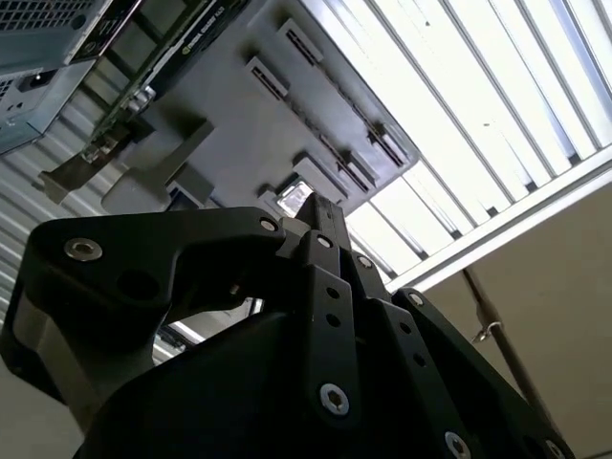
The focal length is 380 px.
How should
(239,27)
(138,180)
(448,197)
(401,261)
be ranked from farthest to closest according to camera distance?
(401,261), (448,197), (239,27), (138,180)

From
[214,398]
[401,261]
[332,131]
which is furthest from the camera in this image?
[401,261]

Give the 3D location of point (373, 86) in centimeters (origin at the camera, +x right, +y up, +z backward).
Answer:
(5.6, 11.7, -31.0)

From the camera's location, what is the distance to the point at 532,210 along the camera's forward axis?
364 mm

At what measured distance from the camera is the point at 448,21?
0.929ft

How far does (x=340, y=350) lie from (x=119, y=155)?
11.09 inches

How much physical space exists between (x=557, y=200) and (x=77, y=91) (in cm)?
44.7

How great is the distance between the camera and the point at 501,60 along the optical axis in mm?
297

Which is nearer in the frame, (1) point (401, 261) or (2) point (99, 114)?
(2) point (99, 114)

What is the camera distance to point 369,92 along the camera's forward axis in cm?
30.8

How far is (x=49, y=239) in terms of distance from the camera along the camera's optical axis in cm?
7.1

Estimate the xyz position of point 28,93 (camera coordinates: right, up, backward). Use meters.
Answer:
(-0.212, 0.104, -0.286)

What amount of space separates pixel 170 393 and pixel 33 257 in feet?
0.119

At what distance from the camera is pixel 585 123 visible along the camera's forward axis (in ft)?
1.050

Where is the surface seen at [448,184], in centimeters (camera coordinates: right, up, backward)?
(13.5, 4.2, -35.3)

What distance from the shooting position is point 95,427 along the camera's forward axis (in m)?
0.053

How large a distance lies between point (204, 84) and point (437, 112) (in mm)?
196

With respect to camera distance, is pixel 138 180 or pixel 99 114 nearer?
pixel 138 180

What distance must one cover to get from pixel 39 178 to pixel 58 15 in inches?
3.67

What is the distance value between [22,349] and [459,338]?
0.339 ft

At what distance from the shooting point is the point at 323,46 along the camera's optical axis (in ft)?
0.960

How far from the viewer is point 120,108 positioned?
0.804ft

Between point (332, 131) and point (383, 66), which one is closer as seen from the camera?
point (383, 66)
